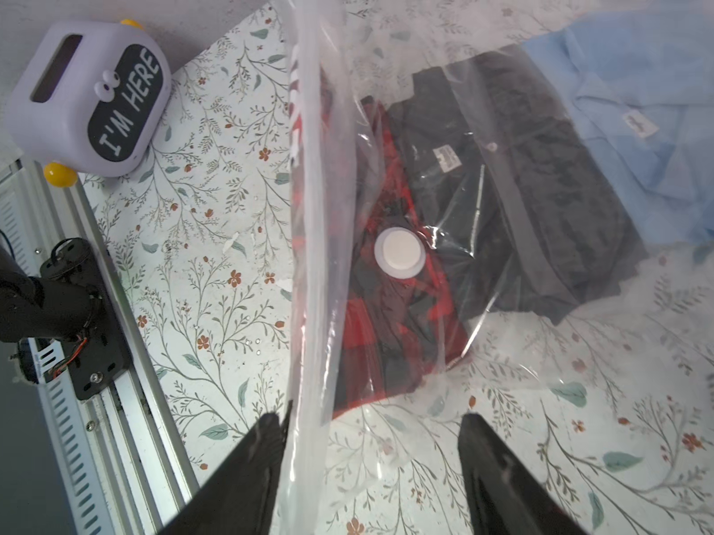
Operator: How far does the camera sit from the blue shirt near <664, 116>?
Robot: It's 12.3 inches away.
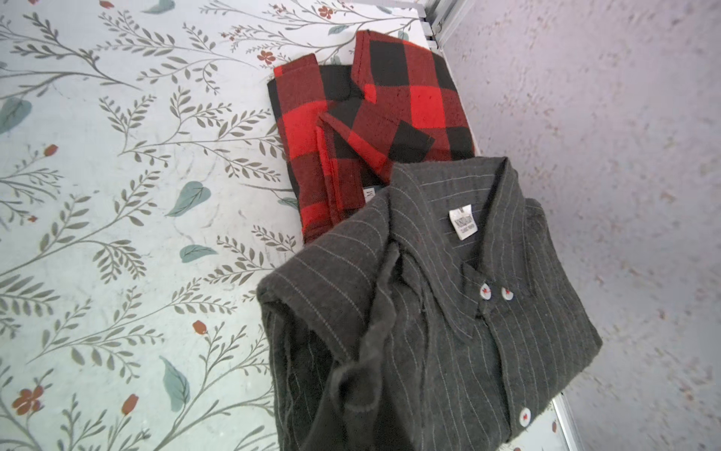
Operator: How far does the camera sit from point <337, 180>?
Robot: It's 7.8 inches away.
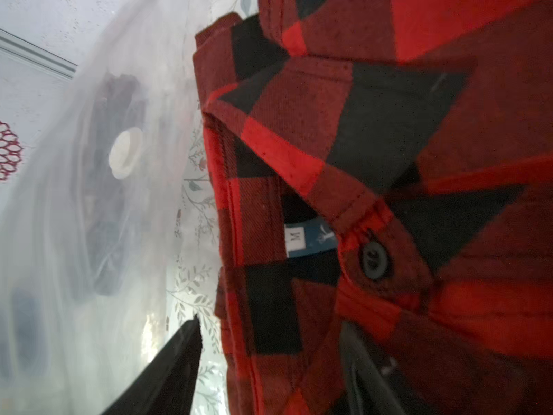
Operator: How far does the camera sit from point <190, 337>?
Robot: It's 3.3 inches away.
